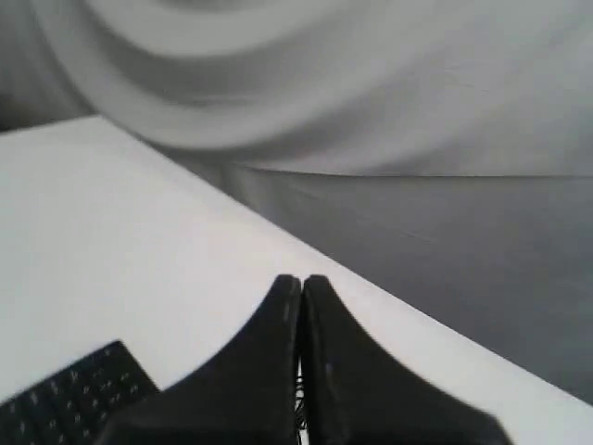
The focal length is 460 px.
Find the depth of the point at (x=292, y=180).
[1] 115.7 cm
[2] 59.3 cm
[1] 115.7 cm
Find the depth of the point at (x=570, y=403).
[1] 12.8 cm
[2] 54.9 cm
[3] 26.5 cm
[2] 54.9 cm
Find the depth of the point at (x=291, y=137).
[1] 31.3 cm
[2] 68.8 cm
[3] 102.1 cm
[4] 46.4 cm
[3] 102.1 cm
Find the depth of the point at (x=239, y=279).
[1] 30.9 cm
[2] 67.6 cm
[2] 67.6 cm
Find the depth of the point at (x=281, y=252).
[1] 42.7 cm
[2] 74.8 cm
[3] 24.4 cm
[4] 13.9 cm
[2] 74.8 cm
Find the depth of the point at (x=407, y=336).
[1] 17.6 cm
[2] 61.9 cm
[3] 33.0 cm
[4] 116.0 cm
[2] 61.9 cm
